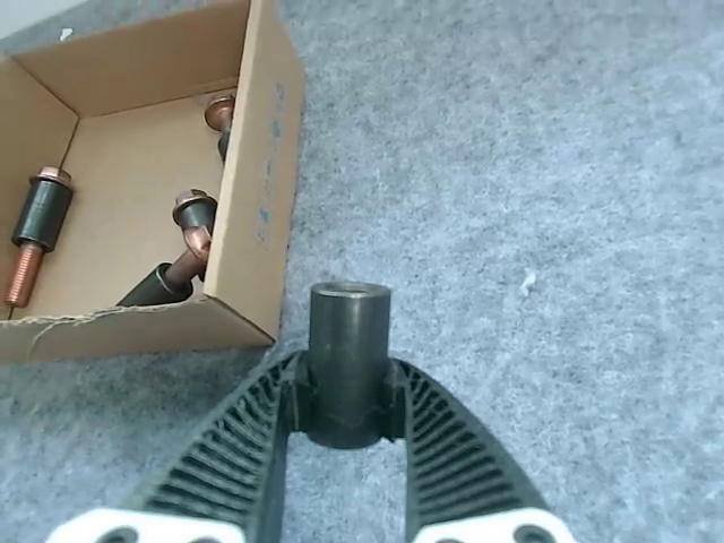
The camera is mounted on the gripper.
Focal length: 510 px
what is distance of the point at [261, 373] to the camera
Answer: 11 centimetres
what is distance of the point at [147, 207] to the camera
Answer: 26 centimetres
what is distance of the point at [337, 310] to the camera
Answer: 11 centimetres
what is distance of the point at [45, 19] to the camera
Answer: 37 centimetres
